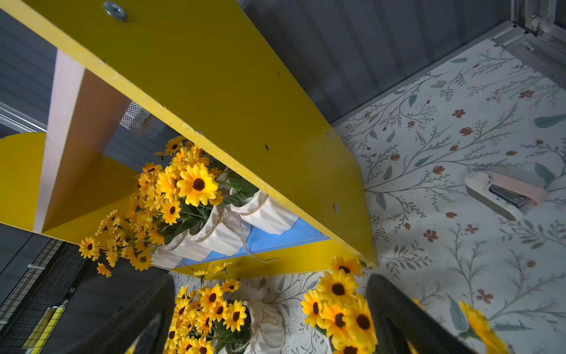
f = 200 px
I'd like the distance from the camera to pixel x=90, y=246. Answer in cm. Approx. 40.2 centimetres
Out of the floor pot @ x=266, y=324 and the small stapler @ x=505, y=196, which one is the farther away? The floor pot
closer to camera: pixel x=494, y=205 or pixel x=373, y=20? Pixel x=494, y=205
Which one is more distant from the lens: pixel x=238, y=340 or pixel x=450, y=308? Pixel x=238, y=340
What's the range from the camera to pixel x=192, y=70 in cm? Approx. 15.4 centimetres
